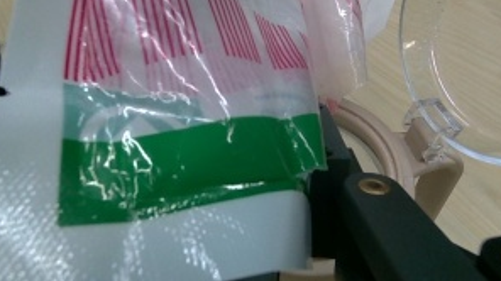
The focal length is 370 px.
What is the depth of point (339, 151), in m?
0.086
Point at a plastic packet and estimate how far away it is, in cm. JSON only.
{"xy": [154, 136], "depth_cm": 6.9}
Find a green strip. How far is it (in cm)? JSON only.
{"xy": [146, 176], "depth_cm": 6.6}
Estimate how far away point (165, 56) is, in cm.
7.3
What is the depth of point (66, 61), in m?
0.067
